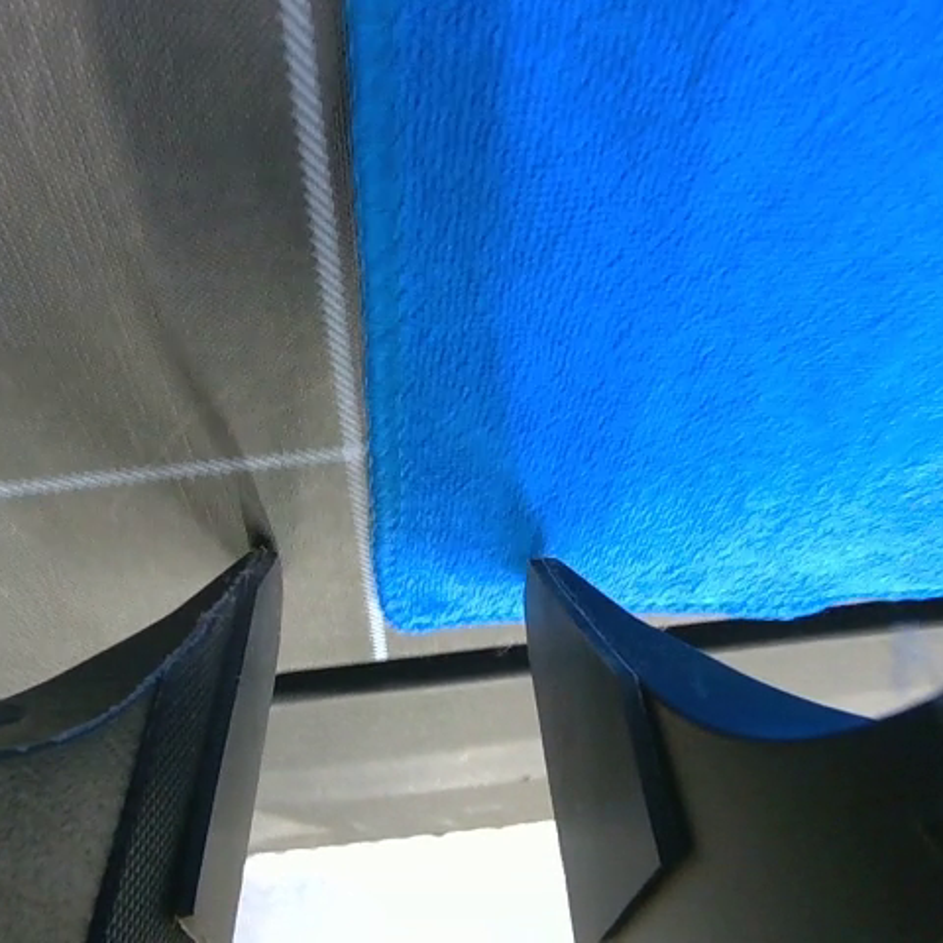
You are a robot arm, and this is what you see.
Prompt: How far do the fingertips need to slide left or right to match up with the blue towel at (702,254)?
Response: 1.7 inches right.

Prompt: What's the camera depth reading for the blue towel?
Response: 4.2 inches.

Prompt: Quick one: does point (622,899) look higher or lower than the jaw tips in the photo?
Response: Lower.

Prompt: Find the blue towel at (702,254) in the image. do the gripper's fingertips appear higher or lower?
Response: Lower.

